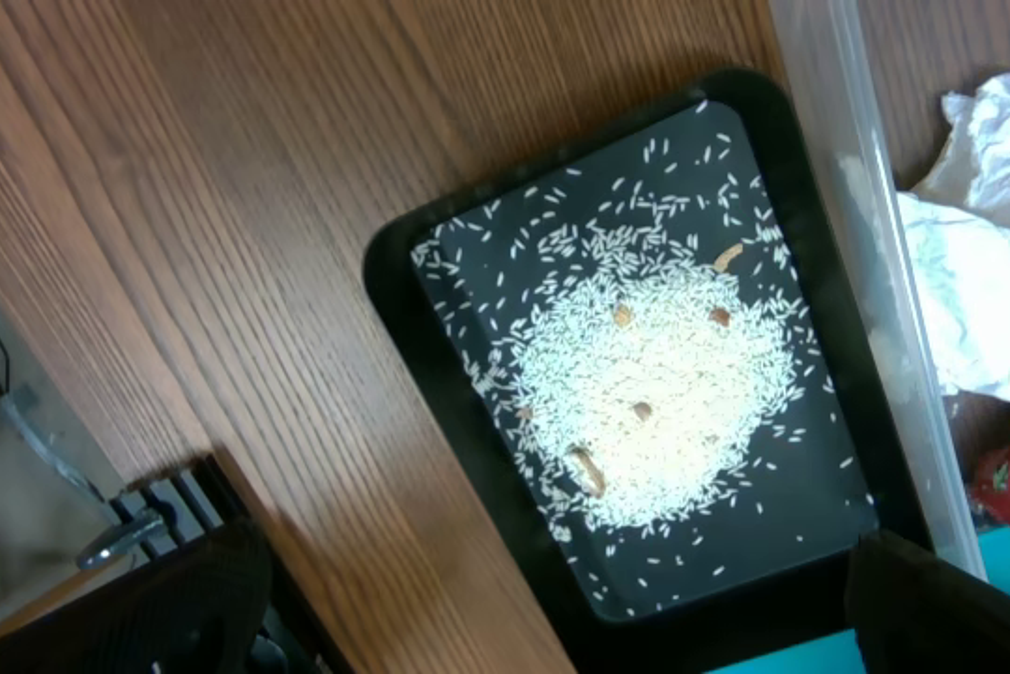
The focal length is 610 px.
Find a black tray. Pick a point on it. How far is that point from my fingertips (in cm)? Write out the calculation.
Where the fingertips would meet: at (555, 553), depth ≈ 9.5 cm
Black tray: at (735, 616), depth ≈ 33.6 cm
Ahead = object depth - fingertip depth = 33.6 - 9.5 = 24.1 cm
Right of the fingertips ≈ 9.8 cm
Down from the fingertips ≈ 12.1 cm
Distance = √(ahead² + right² + down²) = √(24.1² + 9.8² + 12.1²) = 28.7 cm
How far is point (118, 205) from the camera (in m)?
0.297
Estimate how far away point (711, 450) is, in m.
0.317
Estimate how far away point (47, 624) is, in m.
0.062
